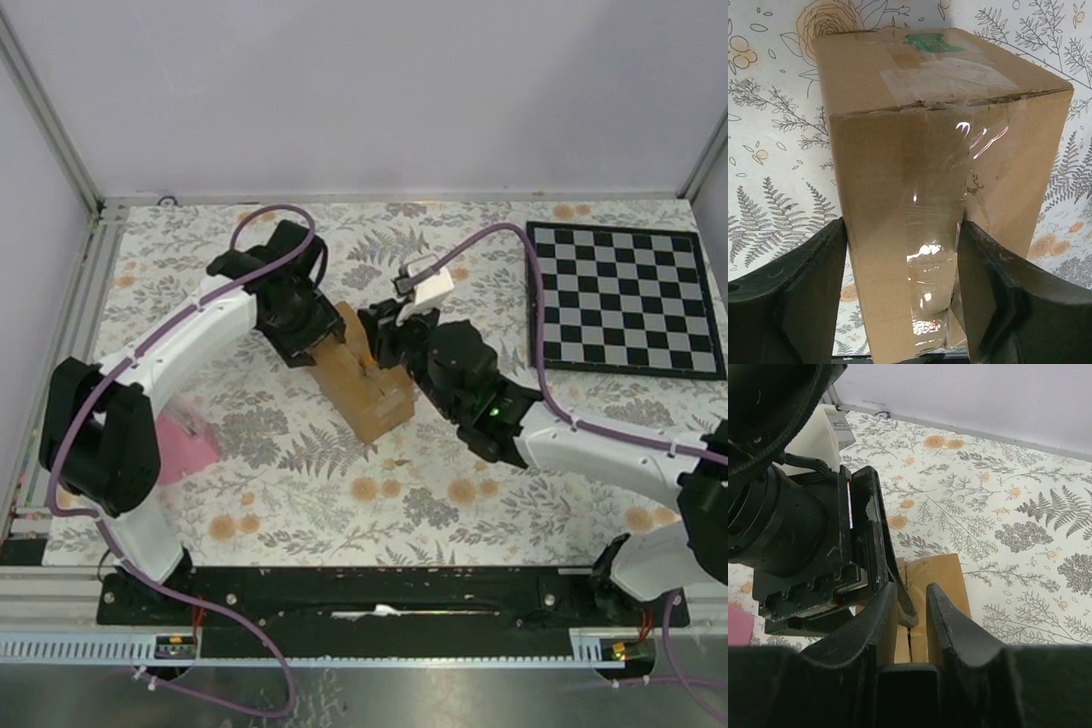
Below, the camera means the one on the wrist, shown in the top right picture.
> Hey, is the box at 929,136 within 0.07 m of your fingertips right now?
yes
